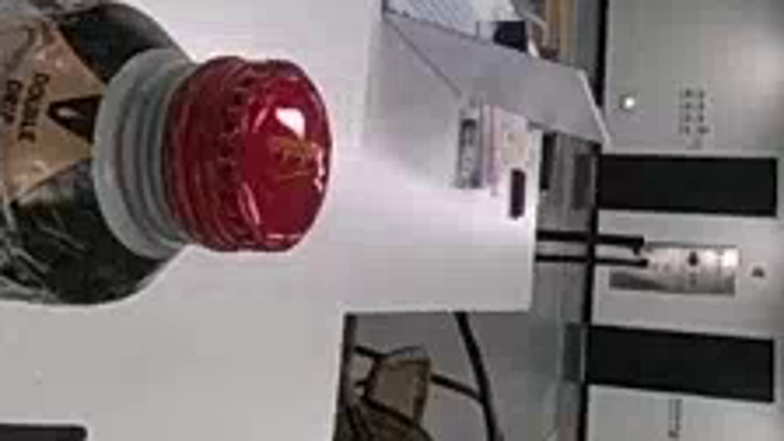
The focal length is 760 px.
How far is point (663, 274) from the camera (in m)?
8.443
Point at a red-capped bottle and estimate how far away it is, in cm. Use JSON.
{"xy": [40, 152], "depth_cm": 13.3}
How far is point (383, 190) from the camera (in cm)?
89.2
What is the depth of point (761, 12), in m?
8.459
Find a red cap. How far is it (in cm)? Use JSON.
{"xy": [250, 124], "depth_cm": 13.5}
